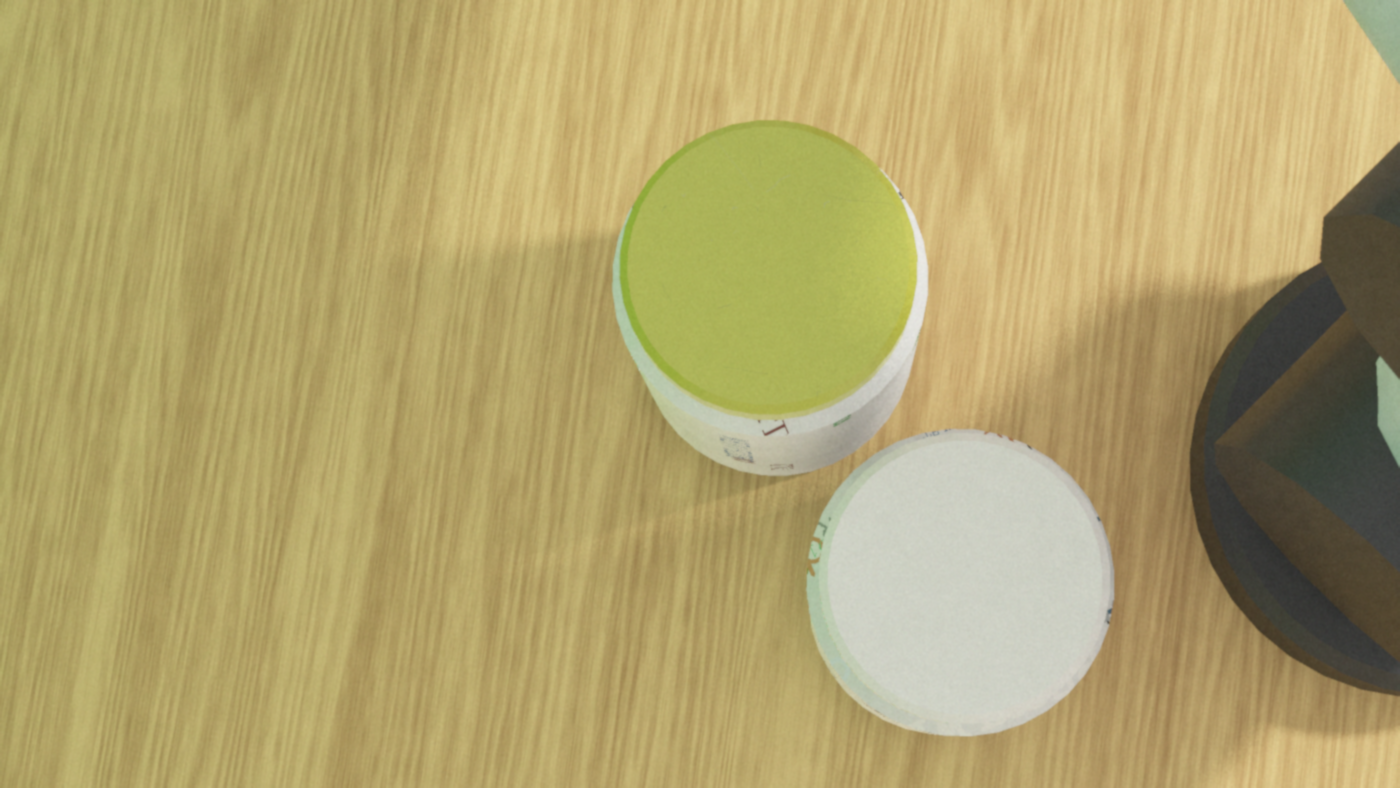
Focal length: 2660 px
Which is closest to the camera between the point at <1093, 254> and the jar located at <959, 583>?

jar located at <959, 583>

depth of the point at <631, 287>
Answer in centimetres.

59.6

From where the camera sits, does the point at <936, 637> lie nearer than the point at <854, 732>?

Yes.

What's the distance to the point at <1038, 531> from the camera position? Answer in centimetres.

59.9

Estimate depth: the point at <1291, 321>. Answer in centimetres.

67.8

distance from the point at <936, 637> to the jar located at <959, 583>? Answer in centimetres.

1.3

